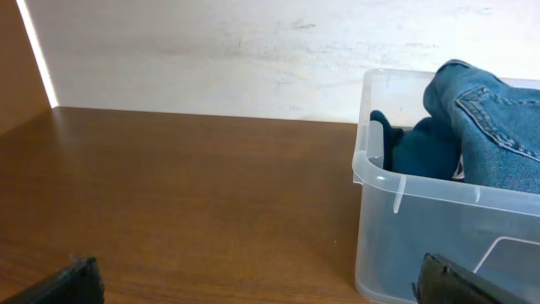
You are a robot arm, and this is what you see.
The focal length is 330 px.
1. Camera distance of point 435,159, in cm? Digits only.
30.8
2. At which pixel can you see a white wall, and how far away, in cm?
243,45, 58.3 centimetres
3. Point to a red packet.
Not in frame
